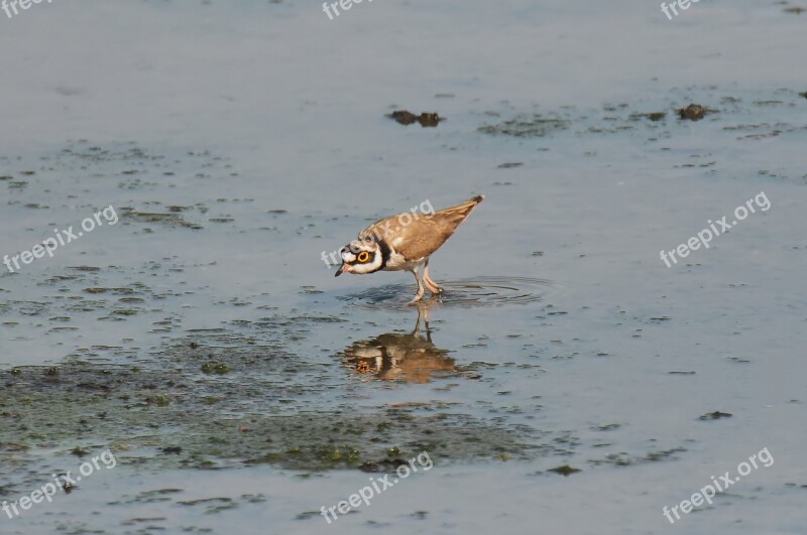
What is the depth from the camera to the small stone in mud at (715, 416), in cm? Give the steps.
Edge pixels: (698, 418), (732, 414)
Real size across the view ≈ 25.8 cm
Apparent size = √((732 − 698)² + (418 − 414)²) = 34 px
Focal length ≈ 1490 px
Depth = focal length × real size / apparent size = 1490 × 25.8 / 34 = 1130.6 cm
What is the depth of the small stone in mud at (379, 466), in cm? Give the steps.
Edge pixels: (357, 467), (407, 464)
Real size across the view ≈ 34.1 cm
Apparent size = √((407 − 357)² + (467 − 464)²) = 50 px
Depth = focal length × real size / apparent size = 1490 × 34.1 / 50 = 1016.2 cm
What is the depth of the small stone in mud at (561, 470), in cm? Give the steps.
Edge pixels: (547, 471), (581, 471)
Real size across the view ≈ 23.2 cm
Apparent size = 581 − 547 = 34 px
Depth = focal length × real size / apparent size = 1490 × 23.2 / 34 = 1016.7 cm
